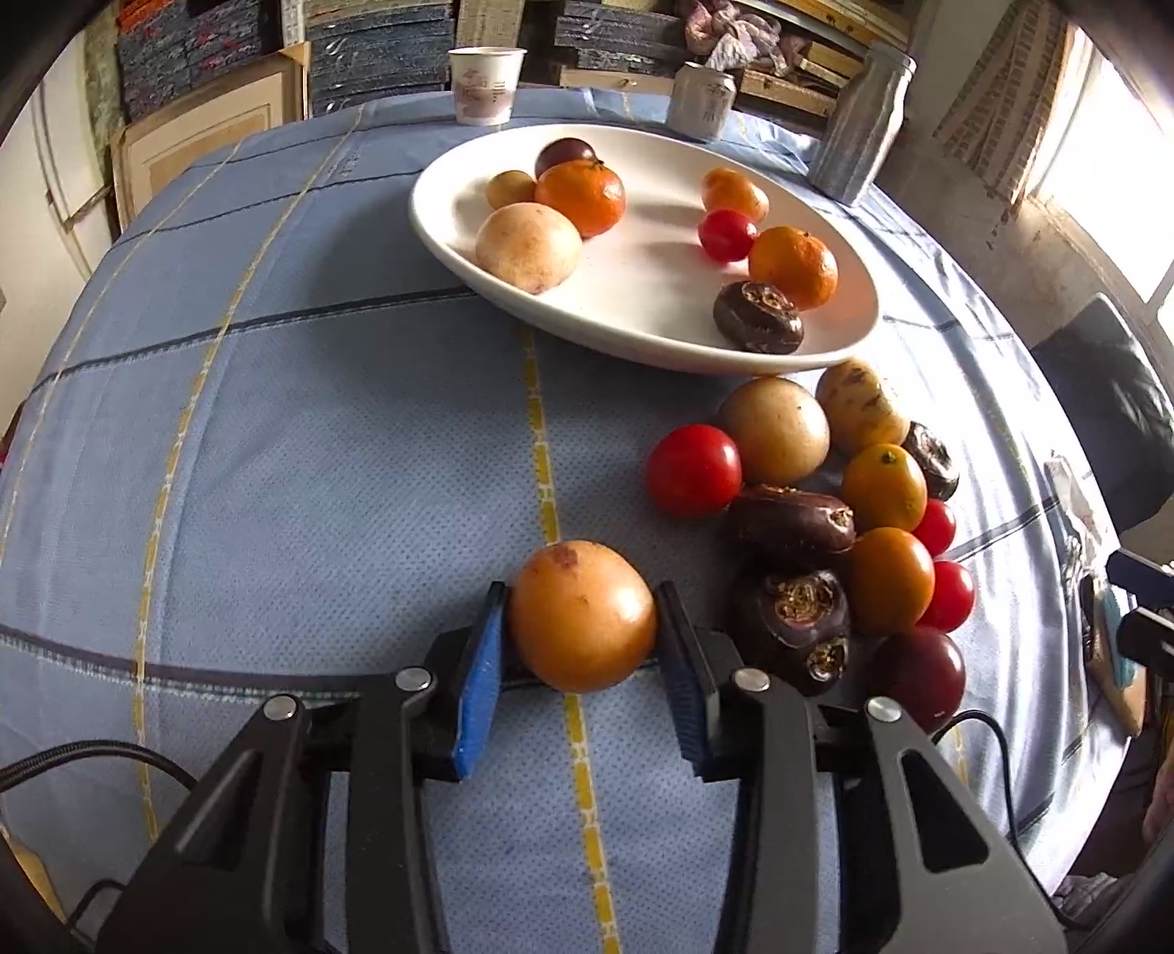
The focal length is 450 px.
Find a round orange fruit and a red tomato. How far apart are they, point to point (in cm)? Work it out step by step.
Round orange fruit: at (789, 256), depth ≈ 17.7 cm
Red tomato: at (695, 468), depth ≈ 13.0 cm
Difference in the image plane ≈ 12.1 cm
Depth difference = 17.7 - 13.0 = 4.7 cm
Straight-line distance = sqrt(difference in the image plane^2 + depth difference^2) = sqrt(12.1^2 + 4.7^2) = 13.0 cm
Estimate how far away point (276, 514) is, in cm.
13.0
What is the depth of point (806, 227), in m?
0.239
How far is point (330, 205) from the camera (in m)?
0.228
